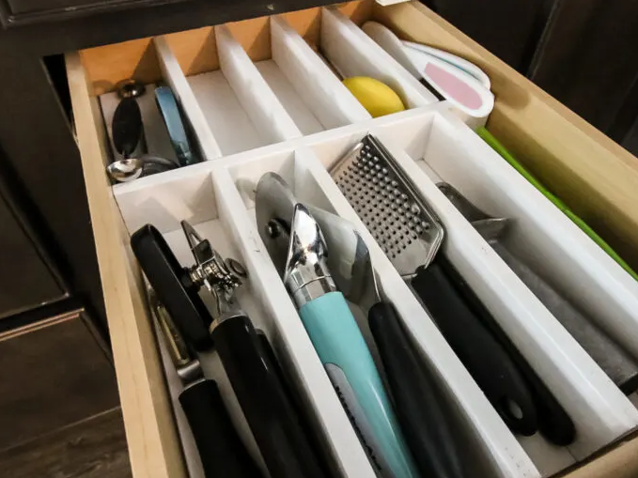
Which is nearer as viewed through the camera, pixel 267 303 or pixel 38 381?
pixel 267 303

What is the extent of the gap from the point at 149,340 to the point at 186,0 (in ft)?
1.10

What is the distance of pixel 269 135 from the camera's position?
1.95 ft

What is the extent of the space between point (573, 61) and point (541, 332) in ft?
2.12

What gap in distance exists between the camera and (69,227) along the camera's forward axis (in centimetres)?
70

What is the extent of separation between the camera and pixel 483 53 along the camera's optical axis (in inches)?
23.7

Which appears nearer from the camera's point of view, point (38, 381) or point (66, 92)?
point (66, 92)

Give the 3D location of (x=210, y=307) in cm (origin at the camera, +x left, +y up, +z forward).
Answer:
(10, -6, 48)

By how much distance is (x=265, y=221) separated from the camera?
0.51 m

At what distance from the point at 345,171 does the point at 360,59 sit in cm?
19

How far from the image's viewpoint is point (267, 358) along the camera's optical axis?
39cm

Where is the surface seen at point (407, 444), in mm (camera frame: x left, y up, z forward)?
(-59, -137, 367)

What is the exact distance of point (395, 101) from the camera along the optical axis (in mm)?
620

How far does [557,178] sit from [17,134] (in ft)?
1.85

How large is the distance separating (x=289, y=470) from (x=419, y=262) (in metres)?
0.22

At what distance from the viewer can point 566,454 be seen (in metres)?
0.40

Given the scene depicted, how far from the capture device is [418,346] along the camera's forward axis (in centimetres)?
41

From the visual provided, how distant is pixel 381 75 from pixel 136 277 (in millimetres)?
372

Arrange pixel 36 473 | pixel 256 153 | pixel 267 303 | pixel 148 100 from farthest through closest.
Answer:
1. pixel 36 473
2. pixel 148 100
3. pixel 256 153
4. pixel 267 303

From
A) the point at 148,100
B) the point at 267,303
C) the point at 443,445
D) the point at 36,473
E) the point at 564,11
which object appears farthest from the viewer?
the point at 36,473

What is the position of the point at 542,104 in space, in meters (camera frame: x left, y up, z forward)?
(-0.22, 0.13, 0.55)

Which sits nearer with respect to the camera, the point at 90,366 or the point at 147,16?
the point at 147,16

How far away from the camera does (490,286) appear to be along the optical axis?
17.4 inches
